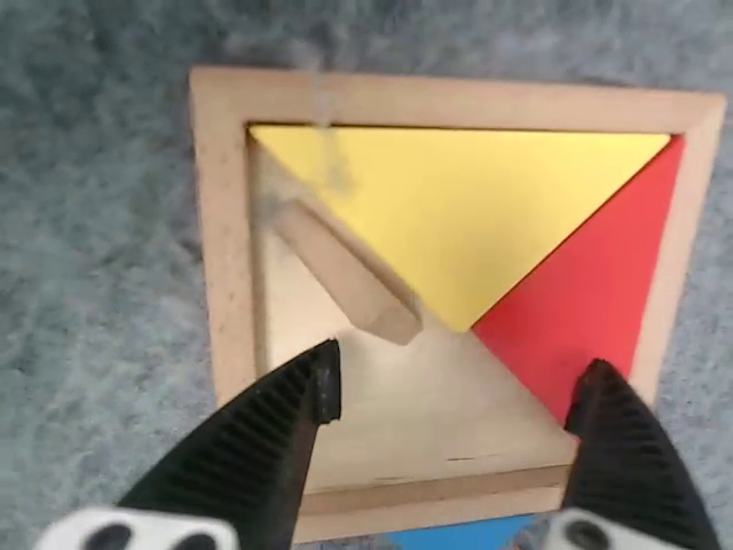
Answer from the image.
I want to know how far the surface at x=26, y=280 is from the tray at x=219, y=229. about 45mm
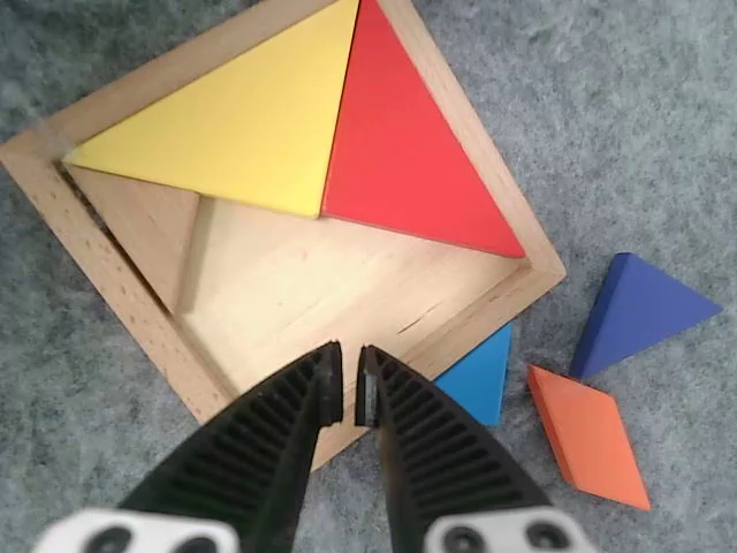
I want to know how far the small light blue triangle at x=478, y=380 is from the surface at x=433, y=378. about 16mm
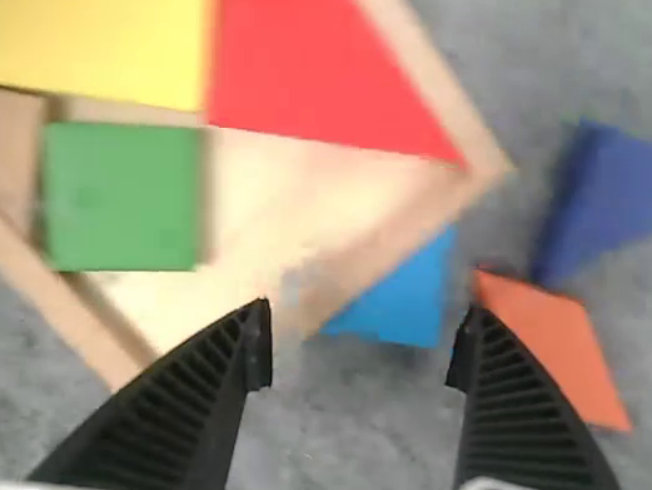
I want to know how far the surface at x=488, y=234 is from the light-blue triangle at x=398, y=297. about 35mm
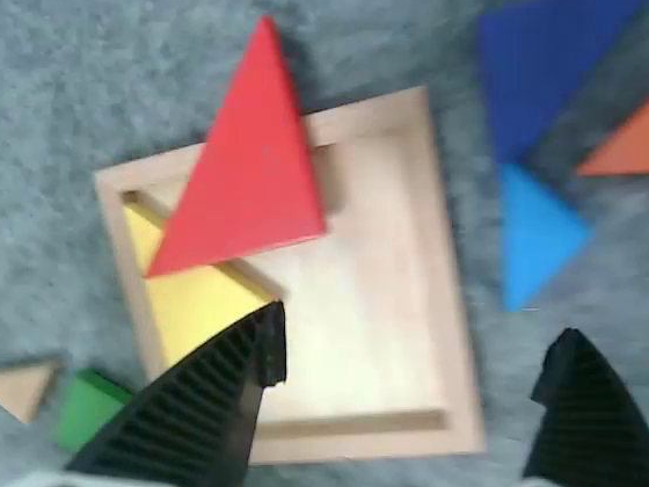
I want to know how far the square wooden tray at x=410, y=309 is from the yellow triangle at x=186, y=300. about 84mm
